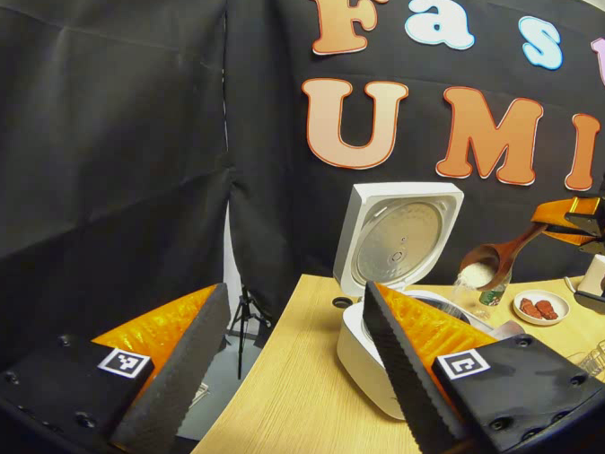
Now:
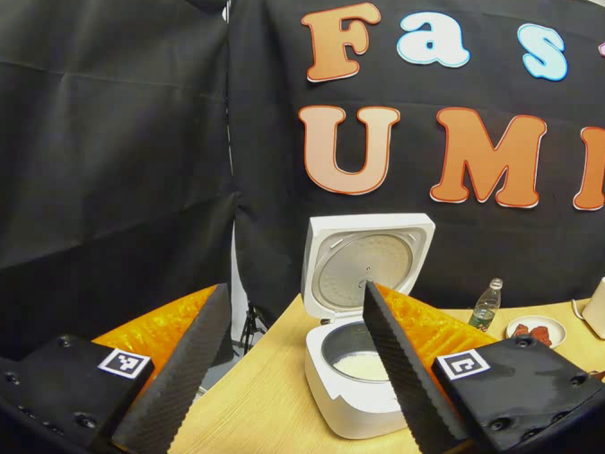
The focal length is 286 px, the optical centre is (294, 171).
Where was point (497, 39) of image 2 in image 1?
[500, 27]
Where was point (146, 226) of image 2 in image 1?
[145, 204]
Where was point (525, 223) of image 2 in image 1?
[522, 201]
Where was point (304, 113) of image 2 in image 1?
[309, 85]
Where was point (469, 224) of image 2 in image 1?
[472, 200]
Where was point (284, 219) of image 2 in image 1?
[278, 197]
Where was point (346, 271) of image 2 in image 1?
[382, 242]
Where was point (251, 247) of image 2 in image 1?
[246, 227]
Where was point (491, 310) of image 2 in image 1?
[503, 284]
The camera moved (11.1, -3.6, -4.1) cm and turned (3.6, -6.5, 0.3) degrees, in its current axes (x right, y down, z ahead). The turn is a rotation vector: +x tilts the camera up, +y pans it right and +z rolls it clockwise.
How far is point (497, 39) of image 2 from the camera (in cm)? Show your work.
Match in image 1: (500, 27)
Lens distortion: too large to triangulate
Depth: about 64.6 cm
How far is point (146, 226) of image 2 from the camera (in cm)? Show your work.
Match in image 1: (145, 204)
Lens distortion: too large to triangulate
Depth: about 66.4 cm
